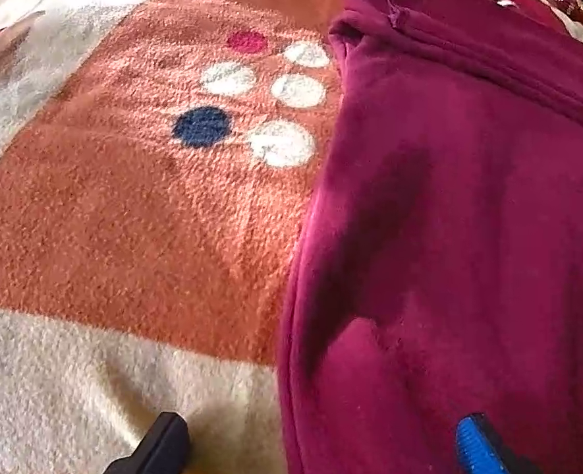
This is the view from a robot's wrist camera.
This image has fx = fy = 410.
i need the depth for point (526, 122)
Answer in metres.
roughly 0.243 metres
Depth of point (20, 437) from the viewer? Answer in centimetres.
roughly 9.8 centimetres
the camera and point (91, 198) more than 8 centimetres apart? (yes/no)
yes
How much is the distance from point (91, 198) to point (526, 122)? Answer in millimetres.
roughly 269 millimetres
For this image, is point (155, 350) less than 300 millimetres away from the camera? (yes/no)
yes
